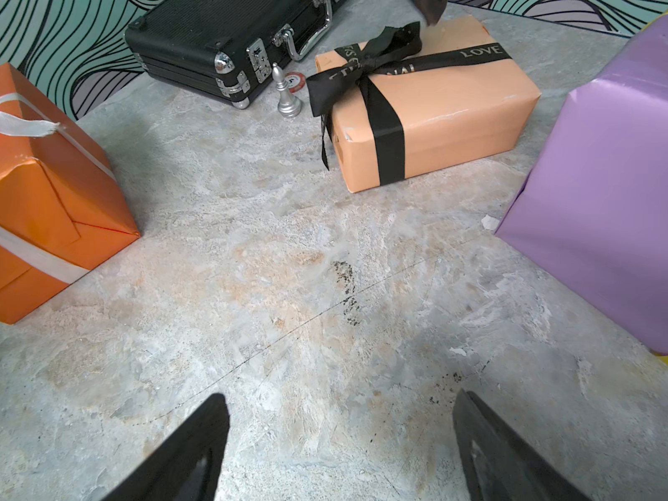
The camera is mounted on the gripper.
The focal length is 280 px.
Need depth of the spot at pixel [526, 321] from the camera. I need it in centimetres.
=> Approximately 21.4 cm
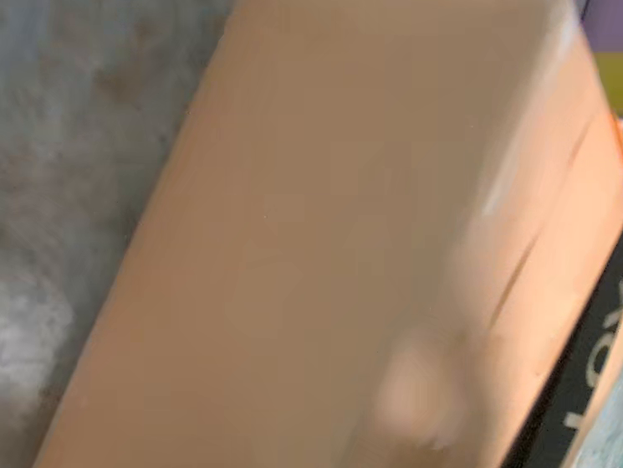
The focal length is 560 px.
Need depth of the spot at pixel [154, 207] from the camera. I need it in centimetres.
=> Approximately 10.7 cm
